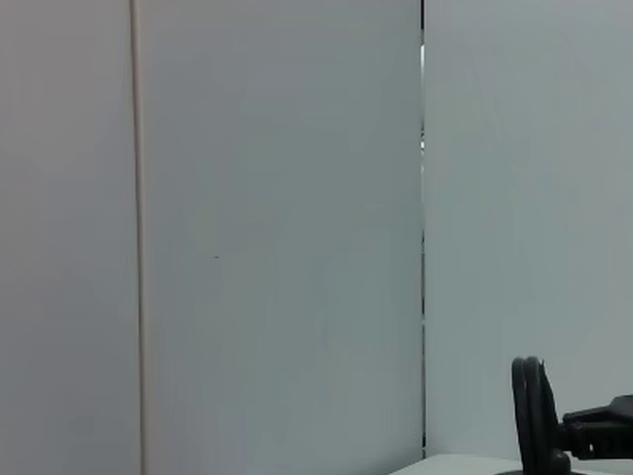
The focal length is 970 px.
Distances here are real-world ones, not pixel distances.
Q: How far is it from the spot at pixel (27, 369) over to the spot at pixel (627, 241)?
A: 53.6 cm.
Q: How far is it from the spot at pixel (423, 426) over to the spot at pixel (252, 69)?
A: 42.3 cm.
Q: How far is it from the spot at pixel (126, 278) over to the spot at pixel (243, 16)?
A: 22.0 cm.
Q: What depth does the camera see the spot at pixel (627, 241) at?
A: 85.4 cm.
Q: Judge whether the spot at pixel (126, 278) lies more than 30 cm away from the camera. Write 1 for yes and 0 for no.
A: 1
